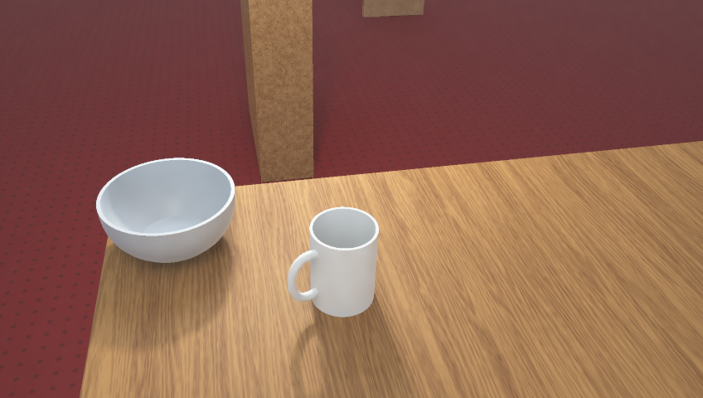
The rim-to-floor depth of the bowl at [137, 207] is 7.0 cm.
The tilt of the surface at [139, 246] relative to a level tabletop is 83 degrees.
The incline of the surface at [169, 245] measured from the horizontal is 85 degrees.
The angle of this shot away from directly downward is 54 degrees.
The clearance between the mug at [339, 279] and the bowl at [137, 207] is 11.8 cm.
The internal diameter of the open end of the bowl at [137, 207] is 15.6 cm.
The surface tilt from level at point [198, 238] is 83 degrees.
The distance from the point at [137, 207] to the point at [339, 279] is 31.9 cm.
